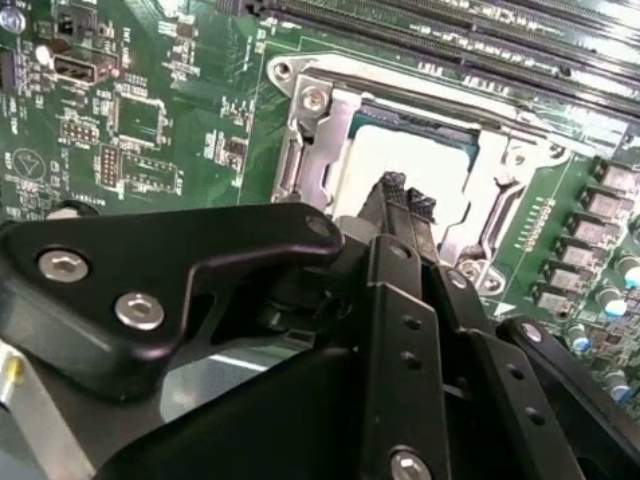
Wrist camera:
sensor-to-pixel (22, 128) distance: 195 mm.
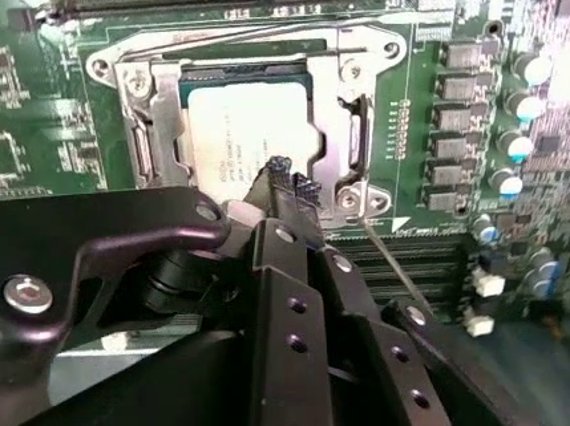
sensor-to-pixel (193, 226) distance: 104 mm.
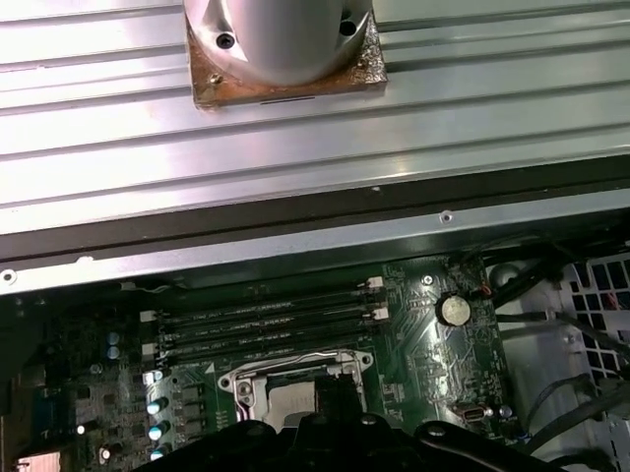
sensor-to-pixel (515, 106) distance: 333 mm.
